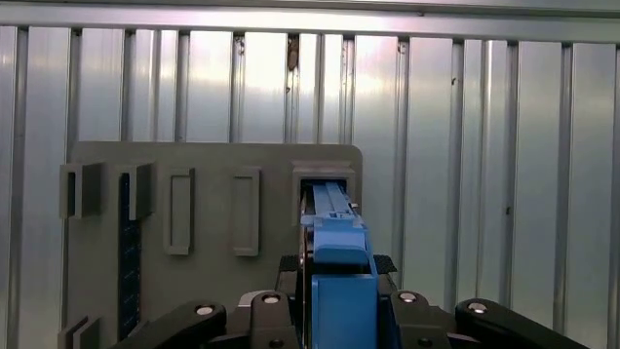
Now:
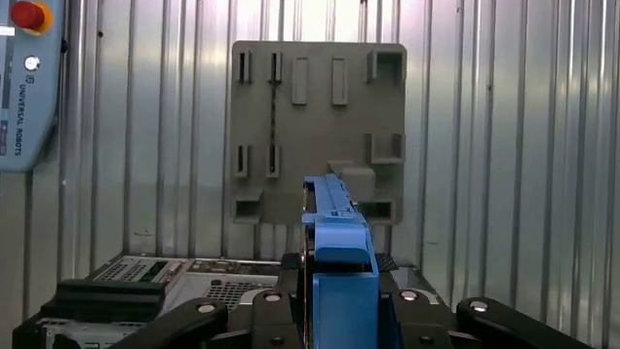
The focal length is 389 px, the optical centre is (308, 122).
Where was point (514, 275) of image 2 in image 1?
out of view
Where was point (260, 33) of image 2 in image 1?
[122, 126]
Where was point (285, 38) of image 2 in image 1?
[160, 135]
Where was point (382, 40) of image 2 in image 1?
[324, 136]
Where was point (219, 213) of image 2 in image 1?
out of view
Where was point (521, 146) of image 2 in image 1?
[562, 313]
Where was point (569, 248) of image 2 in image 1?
out of view
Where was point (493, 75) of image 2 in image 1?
[514, 192]
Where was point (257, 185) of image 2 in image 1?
out of view
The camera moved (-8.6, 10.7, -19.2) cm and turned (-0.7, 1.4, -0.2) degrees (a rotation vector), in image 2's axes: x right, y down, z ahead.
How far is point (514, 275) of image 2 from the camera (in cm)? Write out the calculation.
Match in image 1: out of view, so can't triangulate
Depth ≈ 47.7 cm
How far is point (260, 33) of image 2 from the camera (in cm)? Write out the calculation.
Match in image 1: (122, 126)
Lens distortion: small
Without the rotation = (122, 126) rotated by (0.7, -1.4, 0.2) degrees = (110, 121)
Parallax in x = 110 − 260 = -150 px
Pixels from centre = 110 − 308 = -198 px
Depth = (focal length × move right − pixels from centre × move ahead) ÷ parallax = (389 × (-8.6) − (-198) × (-19.2)) ÷ (-150) = (-3345.4 − 3801.6) ÷ (-150) = -7147 ÷ (-150) = 47.6 cm
